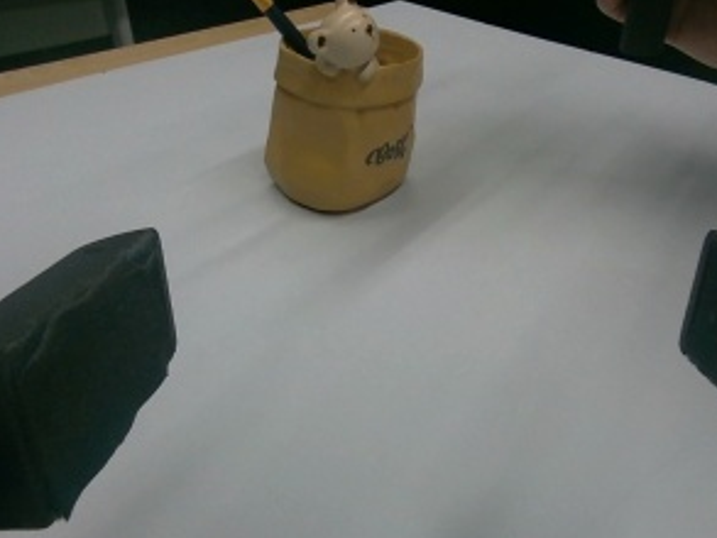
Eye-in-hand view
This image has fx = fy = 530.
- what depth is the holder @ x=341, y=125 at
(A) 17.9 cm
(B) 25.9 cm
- (B) 25.9 cm
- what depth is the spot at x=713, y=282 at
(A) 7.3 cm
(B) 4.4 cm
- (A) 7.3 cm
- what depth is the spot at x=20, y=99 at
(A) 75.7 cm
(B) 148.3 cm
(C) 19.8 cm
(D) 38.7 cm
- (D) 38.7 cm
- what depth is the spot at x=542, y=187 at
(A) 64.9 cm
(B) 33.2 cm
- (B) 33.2 cm
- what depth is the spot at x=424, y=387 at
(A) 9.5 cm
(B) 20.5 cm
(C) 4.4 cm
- (B) 20.5 cm
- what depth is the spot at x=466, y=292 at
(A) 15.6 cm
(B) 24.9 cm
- (B) 24.9 cm
